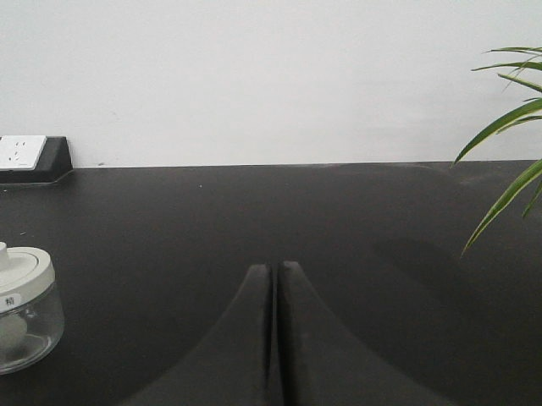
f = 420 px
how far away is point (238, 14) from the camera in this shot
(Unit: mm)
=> ~782 mm
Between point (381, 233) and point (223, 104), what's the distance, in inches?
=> ~16.8 in
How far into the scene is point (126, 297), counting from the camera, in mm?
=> ~449 mm
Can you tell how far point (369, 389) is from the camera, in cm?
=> ~6.4 cm
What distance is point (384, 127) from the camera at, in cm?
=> ~87.4 cm
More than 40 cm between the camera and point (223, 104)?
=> yep
